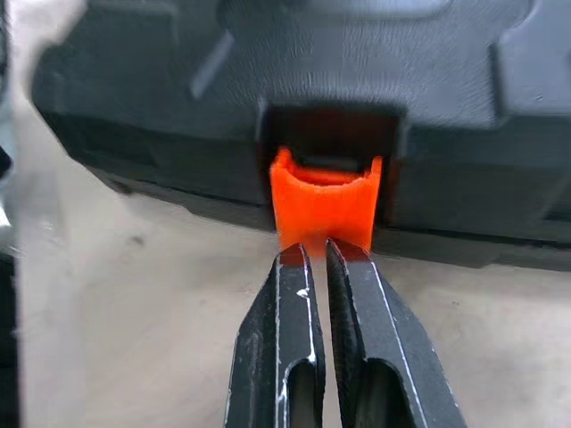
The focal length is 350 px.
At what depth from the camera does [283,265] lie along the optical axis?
0.079 m

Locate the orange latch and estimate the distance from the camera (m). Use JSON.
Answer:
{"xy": [325, 206], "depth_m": 0.088}

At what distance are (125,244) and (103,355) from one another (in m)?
0.044

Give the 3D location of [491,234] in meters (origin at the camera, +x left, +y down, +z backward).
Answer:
(-0.062, 0.006, -0.103)

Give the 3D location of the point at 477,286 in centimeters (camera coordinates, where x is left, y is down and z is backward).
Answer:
(-6.2, 2.3, -10.9)

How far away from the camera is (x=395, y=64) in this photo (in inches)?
3.45

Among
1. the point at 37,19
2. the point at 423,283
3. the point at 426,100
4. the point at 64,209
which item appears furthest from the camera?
the point at 37,19

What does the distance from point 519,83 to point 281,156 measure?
58mm

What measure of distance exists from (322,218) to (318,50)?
0.150 feet

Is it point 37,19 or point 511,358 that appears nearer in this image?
point 511,358

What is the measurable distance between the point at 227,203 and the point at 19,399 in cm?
10.0

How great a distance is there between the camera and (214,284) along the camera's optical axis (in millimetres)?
128

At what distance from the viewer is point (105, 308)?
0.439 ft

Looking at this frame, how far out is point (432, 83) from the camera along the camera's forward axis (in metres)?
0.083

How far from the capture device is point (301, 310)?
2.54 inches

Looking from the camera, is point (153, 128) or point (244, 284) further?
point (244, 284)

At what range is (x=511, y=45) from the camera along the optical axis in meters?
0.084

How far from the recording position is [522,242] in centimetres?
10.2
